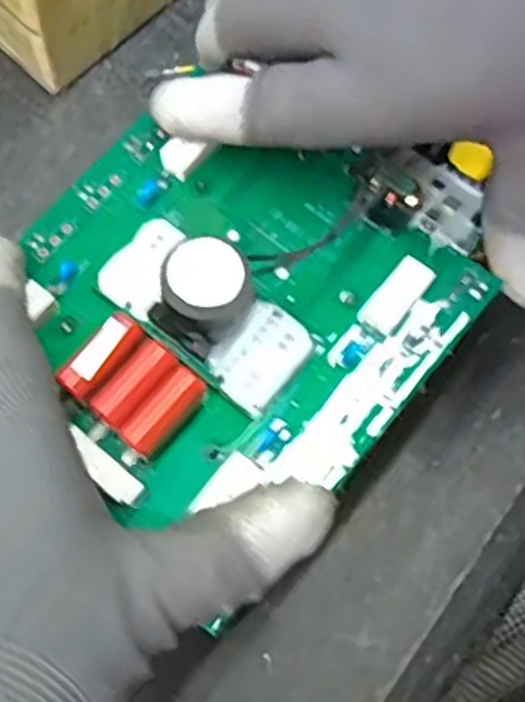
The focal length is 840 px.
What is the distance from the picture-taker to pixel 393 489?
34.3cm

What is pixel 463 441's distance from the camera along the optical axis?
1.156ft

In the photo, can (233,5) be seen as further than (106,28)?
No

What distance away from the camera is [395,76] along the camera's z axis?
22.4 cm

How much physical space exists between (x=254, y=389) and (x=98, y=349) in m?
0.05

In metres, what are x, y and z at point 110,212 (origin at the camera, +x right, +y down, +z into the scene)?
(-0.049, -0.045, 0.267)

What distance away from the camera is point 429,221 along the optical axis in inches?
10.54

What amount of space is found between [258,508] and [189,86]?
0.13 metres

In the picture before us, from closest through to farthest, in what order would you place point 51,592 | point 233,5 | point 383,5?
point 51,592 < point 383,5 < point 233,5

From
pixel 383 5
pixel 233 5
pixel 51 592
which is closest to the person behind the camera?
pixel 51 592

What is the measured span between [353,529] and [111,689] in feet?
0.52

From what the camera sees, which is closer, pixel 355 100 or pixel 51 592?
pixel 51 592

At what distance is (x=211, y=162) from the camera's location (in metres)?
0.27

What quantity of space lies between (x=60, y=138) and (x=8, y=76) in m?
0.04

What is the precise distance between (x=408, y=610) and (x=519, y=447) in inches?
3.22

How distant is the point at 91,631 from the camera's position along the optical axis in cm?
19.2

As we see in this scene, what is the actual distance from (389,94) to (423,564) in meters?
0.19

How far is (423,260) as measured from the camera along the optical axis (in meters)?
0.27

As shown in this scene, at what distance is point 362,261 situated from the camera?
263 millimetres

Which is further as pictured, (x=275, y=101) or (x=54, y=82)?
(x=54, y=82)

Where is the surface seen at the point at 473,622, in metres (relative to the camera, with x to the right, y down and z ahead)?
(0.082, 0.106, 0.335)

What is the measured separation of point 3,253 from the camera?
24.6 centimetres

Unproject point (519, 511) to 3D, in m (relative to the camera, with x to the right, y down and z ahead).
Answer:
(0.103, 0.065, 0.346)
